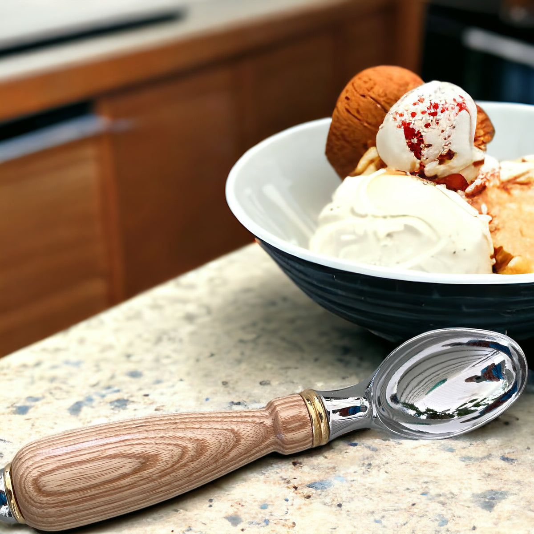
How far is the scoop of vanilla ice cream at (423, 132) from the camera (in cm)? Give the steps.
Opposite edges: (377, 151), (483, 151)
Physical size ~ 4.5 cm
Apparent size = 483 - 377 = 106 px
Focal length ~ 1280 px
Distance = focal length * physical size / apparent size = 1280 * 4.5 / 106 = 54.3 cm
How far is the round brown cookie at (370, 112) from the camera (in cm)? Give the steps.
Opposite edges: (409, 69), (334, 169)
Physical size ~ 5.6 cm
Apparent size = sqrt((409 - 334)**2 + (169 - 69)**2) = 125 px
Distance = focal length * physical size / apparent size = 1280 * 5.6 / 125 = 57.3 cm
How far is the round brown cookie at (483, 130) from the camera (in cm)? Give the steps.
Opposite edges: (476, 104), (485, 151)
Physical size ~ 2.1 cm
Apparent size = sqrt((485 - 476)**2 + (151 - 104)**2) = 48 px
Distance = focal length * physical size / apparent size = 1280 * 2.1 / 48 = 56.0 cm
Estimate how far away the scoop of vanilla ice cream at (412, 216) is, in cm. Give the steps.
Opposite edges: (318, 217), (492, 241)
Physical size ~ 7.3 cm
Apparent size = sqrt((492 - 318)**2 + (241 - 217)**2) = 176 px
Distance = focal length * physical size / apparent size = 1280 * 7.3 / 176 = 53.1 cm
